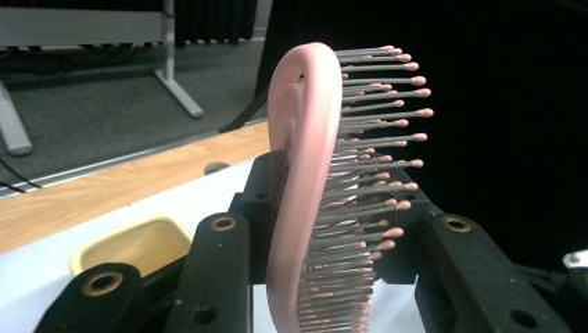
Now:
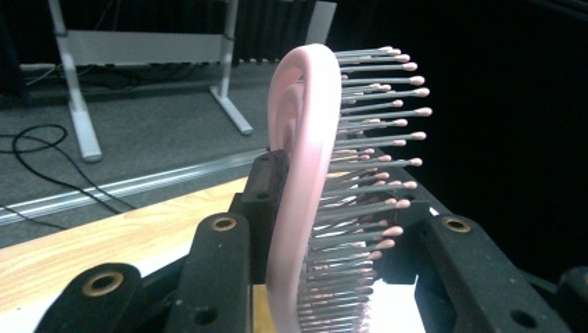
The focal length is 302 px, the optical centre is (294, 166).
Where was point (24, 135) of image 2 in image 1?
out of view
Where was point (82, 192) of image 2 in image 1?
[11, 187]
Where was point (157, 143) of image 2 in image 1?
[98, 131]
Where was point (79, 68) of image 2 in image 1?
out of view
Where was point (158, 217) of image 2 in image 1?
[75, 192]
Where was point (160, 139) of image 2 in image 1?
[101, 127]
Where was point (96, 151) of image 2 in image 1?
[25, 143]
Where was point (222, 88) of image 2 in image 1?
[167, 70]
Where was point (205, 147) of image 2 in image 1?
[153, 133]
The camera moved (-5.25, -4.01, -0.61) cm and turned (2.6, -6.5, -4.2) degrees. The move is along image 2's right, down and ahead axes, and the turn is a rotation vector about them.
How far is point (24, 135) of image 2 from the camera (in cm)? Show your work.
Match in image 1: out of view, so can't triangulate
Estimated depth ≈ 127.8 cm
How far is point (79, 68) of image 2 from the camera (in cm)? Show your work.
Match in image 1: out of view, so can't triangulate
Estimated depth ≈ 170.9 cm
